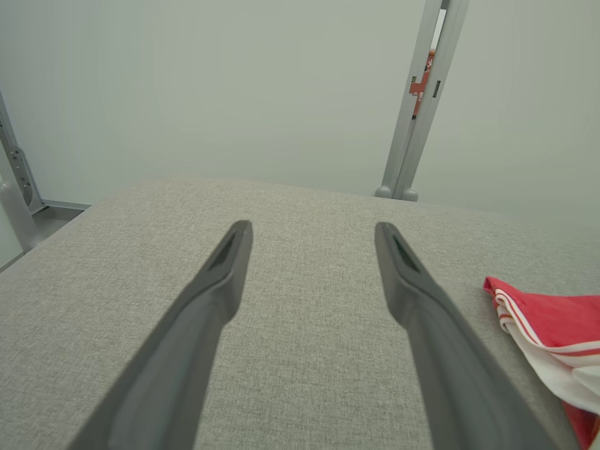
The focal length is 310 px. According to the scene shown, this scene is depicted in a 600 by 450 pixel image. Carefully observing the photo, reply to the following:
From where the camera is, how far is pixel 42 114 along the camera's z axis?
2.413ft

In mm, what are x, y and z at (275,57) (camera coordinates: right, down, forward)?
(-51, -357, 635)

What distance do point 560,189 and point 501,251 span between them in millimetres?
597

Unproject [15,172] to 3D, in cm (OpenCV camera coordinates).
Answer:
(-77.5, -14.2, 80.3)

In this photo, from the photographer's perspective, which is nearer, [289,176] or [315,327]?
[315,327]

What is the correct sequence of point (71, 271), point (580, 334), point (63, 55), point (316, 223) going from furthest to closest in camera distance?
1. point (63, 55)
2. point (316, 223)
3. point (71, 271)
4. point (580, 334)

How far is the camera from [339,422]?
0.18 meters

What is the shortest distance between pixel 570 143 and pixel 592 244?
438 millimetres

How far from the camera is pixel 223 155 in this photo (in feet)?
2.50

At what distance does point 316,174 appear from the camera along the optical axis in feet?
2.53

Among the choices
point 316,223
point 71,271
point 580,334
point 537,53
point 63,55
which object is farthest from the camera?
point 63,55

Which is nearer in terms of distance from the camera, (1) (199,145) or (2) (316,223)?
(2) (316,223)

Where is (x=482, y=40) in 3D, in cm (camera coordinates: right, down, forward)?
(36.9, -37.2, 58.7)

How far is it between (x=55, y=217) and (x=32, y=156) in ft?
0.63

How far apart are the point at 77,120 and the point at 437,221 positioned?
2.788 feet

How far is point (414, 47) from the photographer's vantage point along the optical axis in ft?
1.99

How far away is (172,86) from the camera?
0.68 metres

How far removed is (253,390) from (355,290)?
0.12 metres

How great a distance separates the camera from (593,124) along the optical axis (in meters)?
0.65

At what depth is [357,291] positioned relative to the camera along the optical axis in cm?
26.5

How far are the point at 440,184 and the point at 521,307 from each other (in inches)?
22.83

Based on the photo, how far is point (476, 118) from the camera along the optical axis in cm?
66.7

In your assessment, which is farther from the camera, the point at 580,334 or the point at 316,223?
the point at 316,223
